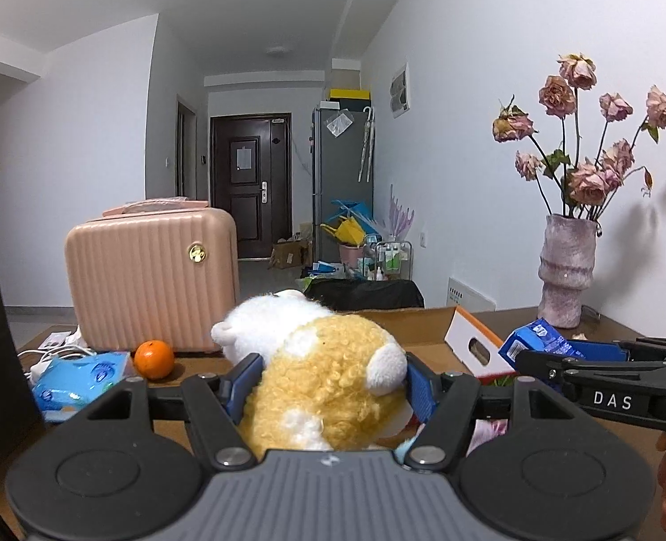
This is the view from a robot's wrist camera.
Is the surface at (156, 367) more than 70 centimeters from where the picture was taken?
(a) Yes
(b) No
(b) No
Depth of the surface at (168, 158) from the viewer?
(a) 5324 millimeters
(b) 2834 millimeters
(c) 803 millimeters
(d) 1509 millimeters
(b) 2834 millimeters
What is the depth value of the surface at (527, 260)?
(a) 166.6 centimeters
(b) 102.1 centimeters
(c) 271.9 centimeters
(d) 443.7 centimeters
(b) 102.1 centimeters
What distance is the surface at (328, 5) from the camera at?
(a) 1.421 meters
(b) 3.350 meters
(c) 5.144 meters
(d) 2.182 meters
(d) 2.182 meters
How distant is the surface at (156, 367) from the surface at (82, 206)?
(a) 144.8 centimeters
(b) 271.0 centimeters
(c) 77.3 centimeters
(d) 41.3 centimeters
(b) 271.0 centimeters
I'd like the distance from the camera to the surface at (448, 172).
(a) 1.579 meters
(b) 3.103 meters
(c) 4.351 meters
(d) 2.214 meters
(a) 1.579 meters
